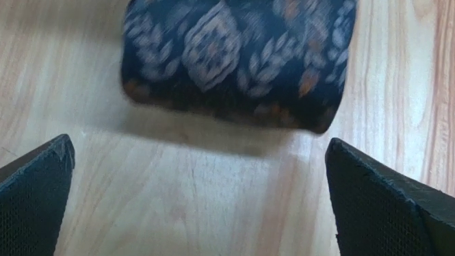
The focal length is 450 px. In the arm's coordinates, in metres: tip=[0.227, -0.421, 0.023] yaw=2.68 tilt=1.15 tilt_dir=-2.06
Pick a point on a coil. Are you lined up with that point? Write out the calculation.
Coil: at (237, 39)
Going straight down, the gripper lands at: (196, 156)
Error right in the image ≈ 0.008 m
Error up in the image ≈ 0.024 m
Image right, in the arm's axes = (cos(yaw), sin(yaw)) = (cos(2.68), sin(2.68)) = (-0.895, 0.445)
Image up, in the arm's axes = (-sin(yaw), cos(yaw)) = (-0.445, -0.895)
Move = error right * image right + error up * image up = 0.008 * (-0.895, 0.445) + 0.024 * (-0.445, -0.895) = (-0.018, -0.018) m
New position = tip + move = (0.227, -0.421) + (-0.018, -0.018) = (0.209, -0.439) m
Distance to move = sqrt((-0.018)^2 + (-0.018)^2) = 0.025 m
Lined up (within 0.02 m)? 0.025 >= 0.02, so no
